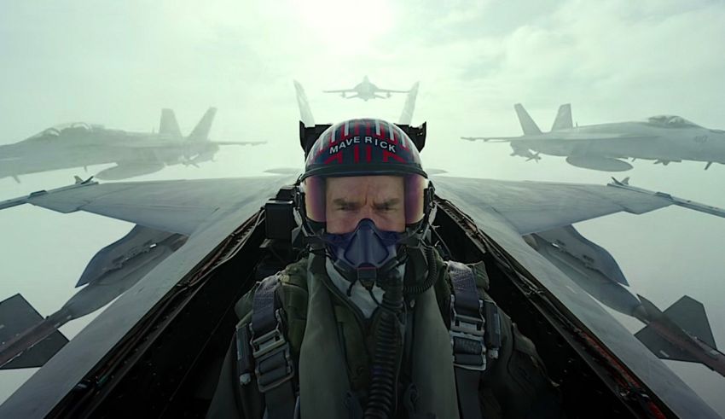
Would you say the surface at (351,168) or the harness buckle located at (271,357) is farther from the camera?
It would be the surface at (351,168).
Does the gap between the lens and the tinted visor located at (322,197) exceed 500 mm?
yep
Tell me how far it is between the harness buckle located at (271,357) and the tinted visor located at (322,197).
Around 325 mm.
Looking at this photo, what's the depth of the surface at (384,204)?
Its depth is about 751 mm.
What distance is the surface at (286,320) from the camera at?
Around 697 mm.
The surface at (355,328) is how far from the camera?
It's 667 mm away.
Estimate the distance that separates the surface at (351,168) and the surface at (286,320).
They're about 325 mm apart.
